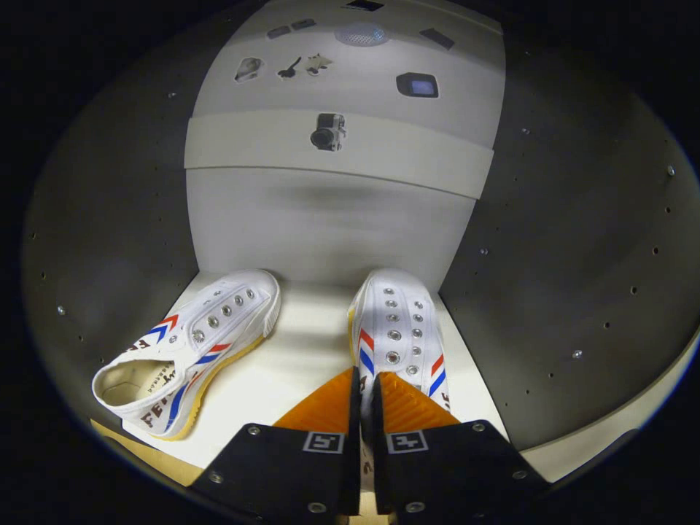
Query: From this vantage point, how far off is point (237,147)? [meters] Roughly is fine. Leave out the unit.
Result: 0.21
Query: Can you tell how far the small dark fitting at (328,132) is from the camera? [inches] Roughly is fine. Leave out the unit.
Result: 8
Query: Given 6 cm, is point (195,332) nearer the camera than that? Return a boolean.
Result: False
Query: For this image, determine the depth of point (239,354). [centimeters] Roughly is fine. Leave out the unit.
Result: 18
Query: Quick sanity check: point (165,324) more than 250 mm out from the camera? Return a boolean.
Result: False
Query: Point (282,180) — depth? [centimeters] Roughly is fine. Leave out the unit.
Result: 23
